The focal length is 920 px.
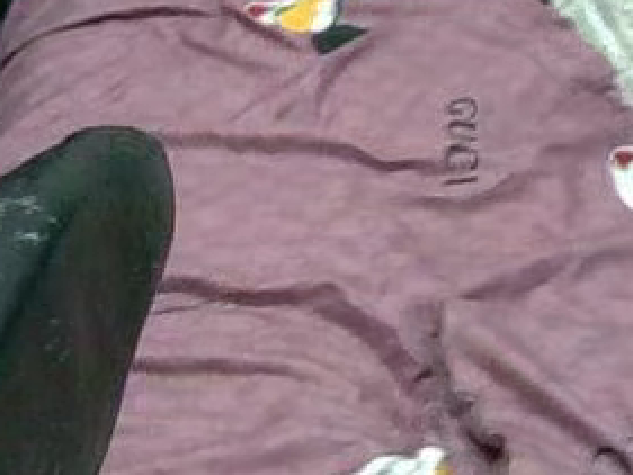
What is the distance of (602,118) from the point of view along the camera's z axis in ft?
2.263

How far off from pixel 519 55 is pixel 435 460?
376mm

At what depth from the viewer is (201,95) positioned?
0.677 meters

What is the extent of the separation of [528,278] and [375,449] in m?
0.154

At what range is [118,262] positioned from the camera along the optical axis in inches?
3.53

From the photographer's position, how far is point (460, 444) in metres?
0.472

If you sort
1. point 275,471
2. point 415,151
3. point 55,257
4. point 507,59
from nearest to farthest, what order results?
point 55,257
point 275,471
point 415,151
point 507,59

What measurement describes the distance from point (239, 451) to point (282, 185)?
194mm

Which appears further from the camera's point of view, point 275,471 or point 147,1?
point 147,1

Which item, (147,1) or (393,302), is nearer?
(393,302)

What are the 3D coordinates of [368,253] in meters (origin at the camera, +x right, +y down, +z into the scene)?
(0.032, 0.009, 0.571)

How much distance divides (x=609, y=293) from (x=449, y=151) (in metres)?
0.150

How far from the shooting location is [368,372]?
0.516 metres

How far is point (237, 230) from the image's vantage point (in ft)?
1.894

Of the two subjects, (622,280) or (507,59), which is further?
(507,59)

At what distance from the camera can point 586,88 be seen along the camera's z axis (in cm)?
71.0

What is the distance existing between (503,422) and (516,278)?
0.410 feet

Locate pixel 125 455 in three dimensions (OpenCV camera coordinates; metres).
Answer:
(-0.092, 0.105, 0.476)

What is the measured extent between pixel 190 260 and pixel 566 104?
0.318 meters

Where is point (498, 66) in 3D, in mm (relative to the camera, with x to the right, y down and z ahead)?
(145, -136, 718)

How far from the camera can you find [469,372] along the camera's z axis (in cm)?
49.3

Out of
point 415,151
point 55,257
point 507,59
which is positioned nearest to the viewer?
point 55,257

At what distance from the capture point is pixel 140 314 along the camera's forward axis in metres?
0.100
